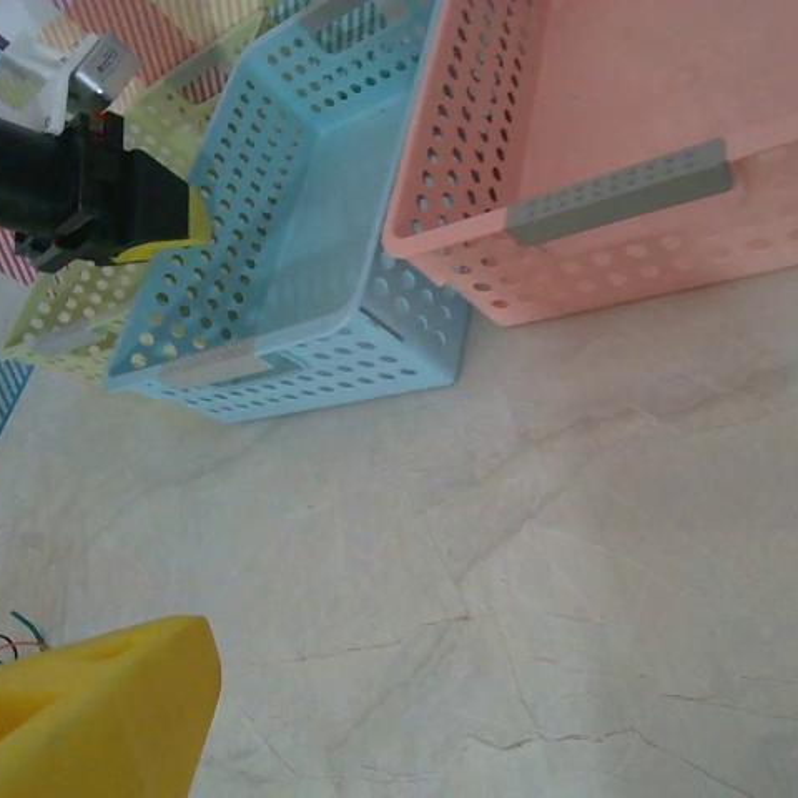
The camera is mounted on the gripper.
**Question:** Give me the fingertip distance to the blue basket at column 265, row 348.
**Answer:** Approx. 23.4 cm

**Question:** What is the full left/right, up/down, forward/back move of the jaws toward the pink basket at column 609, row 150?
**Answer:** Right: 5.6 cm, up: 3.9 cm, forward: 30.5 cm

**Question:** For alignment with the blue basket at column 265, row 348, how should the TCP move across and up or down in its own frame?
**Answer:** Left: 10.8 cm, down: 3.5 cm

